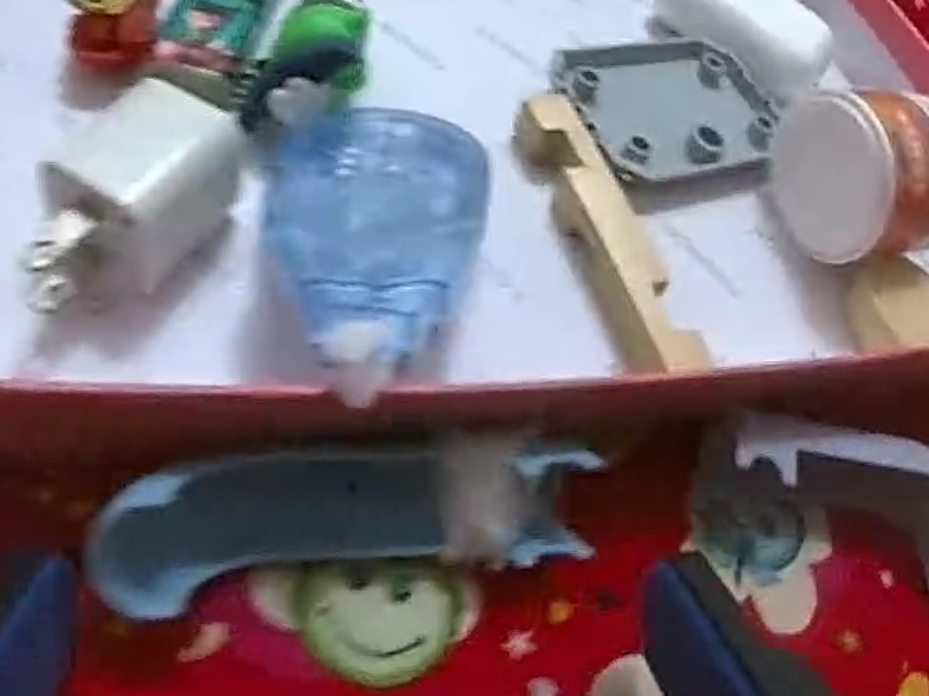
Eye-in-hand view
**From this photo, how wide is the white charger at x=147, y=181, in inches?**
1.1

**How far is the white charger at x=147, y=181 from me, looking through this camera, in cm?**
13.7

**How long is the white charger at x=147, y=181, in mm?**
47

